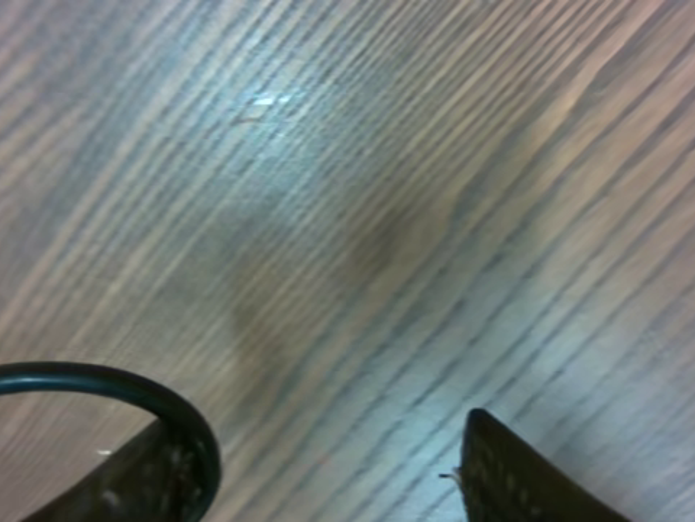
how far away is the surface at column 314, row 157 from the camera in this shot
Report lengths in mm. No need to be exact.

Approximately 141 millimeters.

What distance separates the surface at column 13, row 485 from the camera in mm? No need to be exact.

158 millimeters, roughly.

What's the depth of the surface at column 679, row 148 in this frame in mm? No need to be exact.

It's about 143 millimeters away.

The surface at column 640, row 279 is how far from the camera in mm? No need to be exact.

The camera is 150 millimeters from the surface at column 640, row 279.

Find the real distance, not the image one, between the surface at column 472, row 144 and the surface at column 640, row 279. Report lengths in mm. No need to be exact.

My estimate is 70 millimeters.

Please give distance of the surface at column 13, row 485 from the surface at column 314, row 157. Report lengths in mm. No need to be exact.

That's roughly 151 millimeters.

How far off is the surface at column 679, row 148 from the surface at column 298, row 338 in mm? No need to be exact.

About 131 millimeters apart.

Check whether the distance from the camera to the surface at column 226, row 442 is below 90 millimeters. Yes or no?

No

